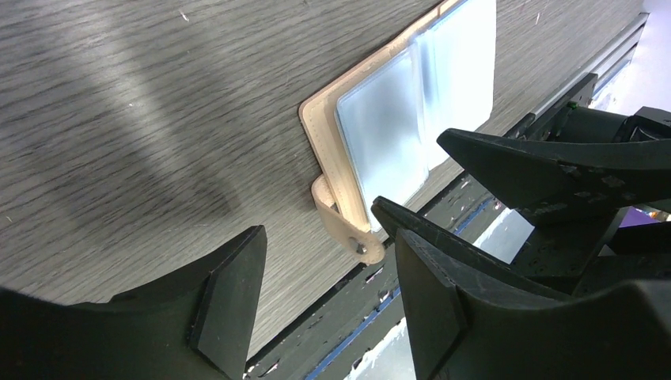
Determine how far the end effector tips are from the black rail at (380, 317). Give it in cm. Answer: It measures 17.2 cm.
